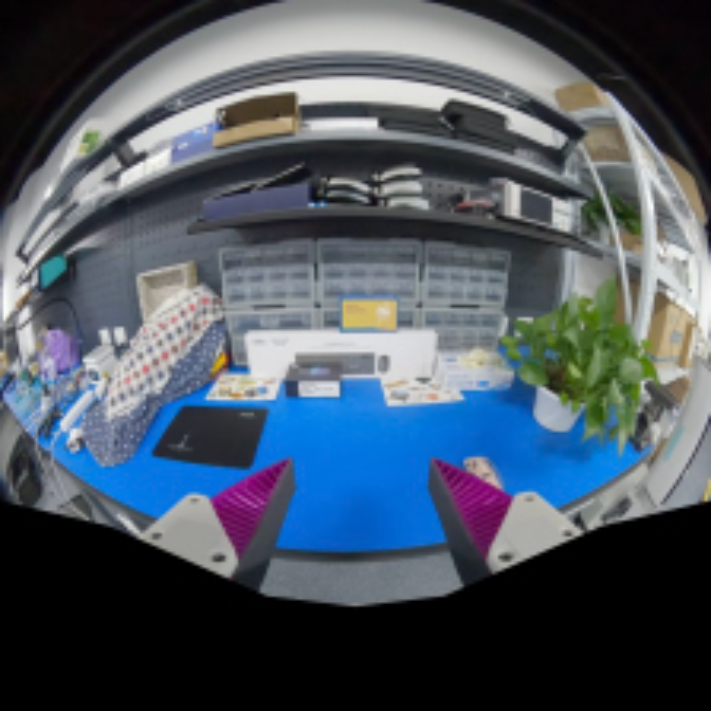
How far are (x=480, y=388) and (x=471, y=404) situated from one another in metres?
0.089

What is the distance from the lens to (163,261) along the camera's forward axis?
84.3 centimetres

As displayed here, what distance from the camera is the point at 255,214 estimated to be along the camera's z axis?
0.533m

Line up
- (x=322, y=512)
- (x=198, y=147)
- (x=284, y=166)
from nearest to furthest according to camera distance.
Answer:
(x=322, y=512), (x=198, y=147), (x=284, y=166)

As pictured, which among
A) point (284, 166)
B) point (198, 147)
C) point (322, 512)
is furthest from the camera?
point (284, 166)

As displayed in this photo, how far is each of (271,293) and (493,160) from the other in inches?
30.43

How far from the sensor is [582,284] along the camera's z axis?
0.861 m

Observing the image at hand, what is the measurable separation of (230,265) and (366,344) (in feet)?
1.502

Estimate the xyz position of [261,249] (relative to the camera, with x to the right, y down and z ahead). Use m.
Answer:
(-0.261, -0.292, 0.701)

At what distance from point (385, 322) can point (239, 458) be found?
489mm

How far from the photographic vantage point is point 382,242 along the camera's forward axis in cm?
70.0

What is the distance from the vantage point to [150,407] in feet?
1.936

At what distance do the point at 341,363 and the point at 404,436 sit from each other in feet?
0.949

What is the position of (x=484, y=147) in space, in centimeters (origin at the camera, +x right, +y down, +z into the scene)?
(35.2, -56.9, 53.5)

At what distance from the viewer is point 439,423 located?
0.608 m

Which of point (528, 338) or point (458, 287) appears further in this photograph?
point (458, 287)

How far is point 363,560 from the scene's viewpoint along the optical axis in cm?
34.0

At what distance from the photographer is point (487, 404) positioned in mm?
665

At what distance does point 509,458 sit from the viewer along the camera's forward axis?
0.481m

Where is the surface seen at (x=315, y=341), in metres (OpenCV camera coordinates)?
(-0.109, -0.036, 0.749)

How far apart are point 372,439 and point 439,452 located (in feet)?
0.466

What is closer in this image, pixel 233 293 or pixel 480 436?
pixel 480 436

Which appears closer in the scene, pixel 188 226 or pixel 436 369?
pixel 188 226
